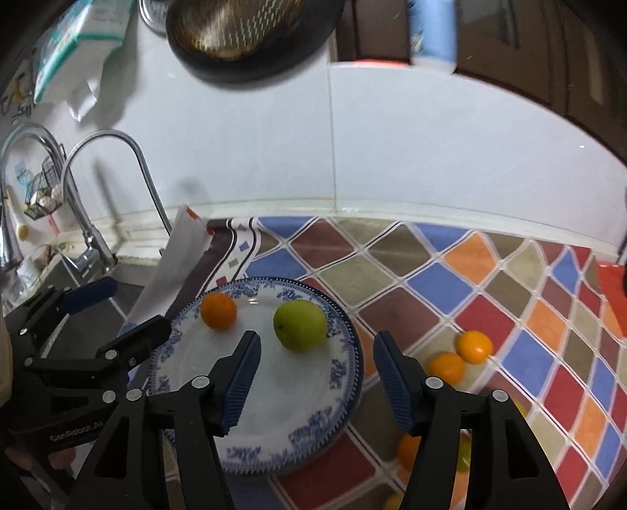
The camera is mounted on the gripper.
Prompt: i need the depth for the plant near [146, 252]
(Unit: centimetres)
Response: The camera can't see the plant from here.

Prompt: Find the blue-and-white plate and give the pixel.
Response: [337, 396]

Prompt: Where in the image can you see the green apple?
Response: [300, 324]

